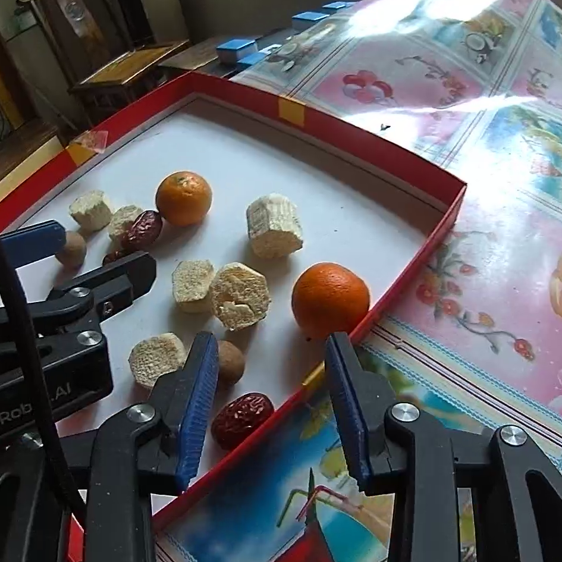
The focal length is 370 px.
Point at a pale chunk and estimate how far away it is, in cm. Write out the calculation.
Location: (274, 227)
Endpoints: (265, 195), (281, 256)
Size in the image = sqrt((281 - 265)**2 + (256 - 195)**2) = 63 px
Real size ~ 3.2 cm
Depth = focal length * real size / size in the image = 370 * 3.2 / 63 = 18.8 cm
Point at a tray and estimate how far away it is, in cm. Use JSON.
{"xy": [376, 208], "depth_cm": 20.9}
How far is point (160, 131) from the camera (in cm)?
29.8
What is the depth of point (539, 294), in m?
0.16
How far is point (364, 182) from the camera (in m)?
0.22
